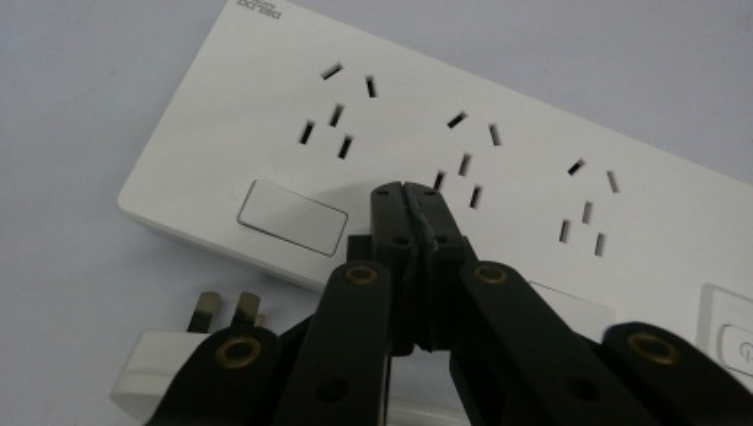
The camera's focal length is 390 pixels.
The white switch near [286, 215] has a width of 0.014 metres.
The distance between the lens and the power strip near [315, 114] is 0.121 metres.
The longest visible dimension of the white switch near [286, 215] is 0.029 metres.
